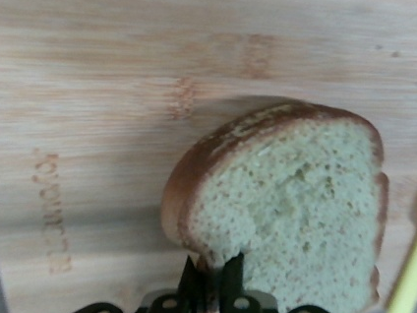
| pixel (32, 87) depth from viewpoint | 14.2 cm. |
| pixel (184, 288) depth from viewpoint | 13.3 cm. |
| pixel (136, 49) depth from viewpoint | 14.2 cm. |
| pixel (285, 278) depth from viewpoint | 17.0 cm. |
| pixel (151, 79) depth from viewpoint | 14.9 cm. |
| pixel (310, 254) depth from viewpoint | 17.0 cm. |
